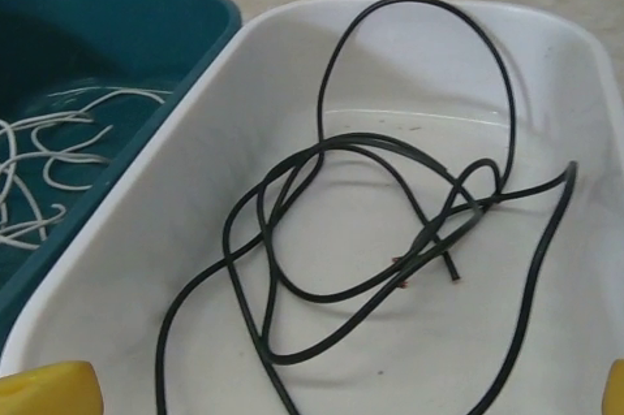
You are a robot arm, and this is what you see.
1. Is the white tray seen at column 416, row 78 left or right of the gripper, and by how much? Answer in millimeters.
right 36 mm
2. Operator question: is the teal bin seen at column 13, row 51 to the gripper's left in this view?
yes
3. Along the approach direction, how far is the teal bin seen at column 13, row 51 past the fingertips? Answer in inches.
9.2 in
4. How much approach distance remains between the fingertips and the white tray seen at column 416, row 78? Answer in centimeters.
20.9 cm
